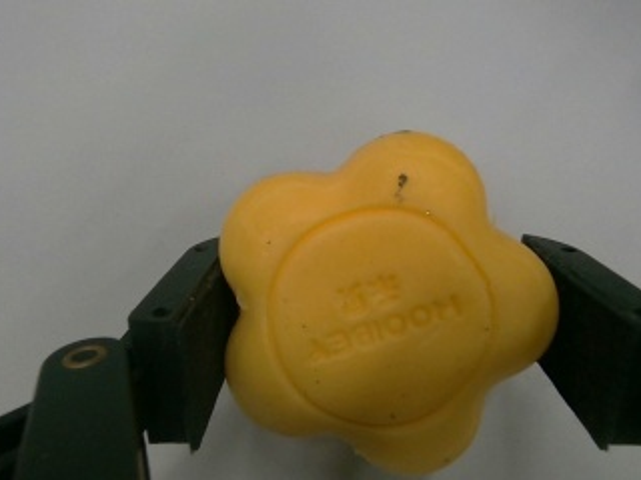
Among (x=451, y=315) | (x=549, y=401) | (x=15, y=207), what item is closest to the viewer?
(x=451, y=315)

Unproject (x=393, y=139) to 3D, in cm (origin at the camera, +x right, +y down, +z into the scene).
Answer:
(1.2, -1.7, 7.1)

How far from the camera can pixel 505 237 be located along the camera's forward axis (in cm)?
7.3

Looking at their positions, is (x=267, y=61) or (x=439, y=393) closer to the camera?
(x=439, y=393)

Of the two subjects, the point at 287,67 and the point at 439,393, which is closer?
the point at 439,393

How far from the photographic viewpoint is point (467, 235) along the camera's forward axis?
0.221 feet

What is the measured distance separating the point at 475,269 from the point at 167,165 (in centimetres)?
10.1

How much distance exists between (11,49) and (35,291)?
0.283ft

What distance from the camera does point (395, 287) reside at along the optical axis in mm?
67

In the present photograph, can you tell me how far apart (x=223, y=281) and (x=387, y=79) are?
9.3 cm

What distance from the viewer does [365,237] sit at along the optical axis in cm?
6.6

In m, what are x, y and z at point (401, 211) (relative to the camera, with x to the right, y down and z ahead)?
(0.012, -0.004, 0.065)

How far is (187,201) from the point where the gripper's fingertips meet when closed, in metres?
0.058

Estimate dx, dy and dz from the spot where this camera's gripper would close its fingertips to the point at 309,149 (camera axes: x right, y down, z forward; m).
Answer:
(-0.016, -0.036, 0.021)

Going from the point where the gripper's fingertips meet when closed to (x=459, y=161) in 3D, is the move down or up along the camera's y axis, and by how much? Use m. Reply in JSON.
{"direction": "up", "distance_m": 0.020}

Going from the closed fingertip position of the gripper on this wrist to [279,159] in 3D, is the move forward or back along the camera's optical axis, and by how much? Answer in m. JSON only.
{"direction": "forward", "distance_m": 0.020}

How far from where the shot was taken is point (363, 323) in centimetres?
6.8

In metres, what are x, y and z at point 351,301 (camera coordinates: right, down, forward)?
(0.005, 0.009, 0.067)

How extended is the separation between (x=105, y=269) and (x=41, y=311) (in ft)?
0.065

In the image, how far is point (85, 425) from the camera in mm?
54

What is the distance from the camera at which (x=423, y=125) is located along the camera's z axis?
0.445 ft

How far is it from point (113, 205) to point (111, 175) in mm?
10

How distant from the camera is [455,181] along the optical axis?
0.068 meters

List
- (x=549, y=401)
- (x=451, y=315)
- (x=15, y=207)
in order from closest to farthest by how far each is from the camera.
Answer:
1. (x=451, y=315)
2. (x=549, y=401)
3. (x=15, y=207)

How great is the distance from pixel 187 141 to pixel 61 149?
3.9 centimetres

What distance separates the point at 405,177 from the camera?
2.63 inches

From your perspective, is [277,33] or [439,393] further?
[277,33]
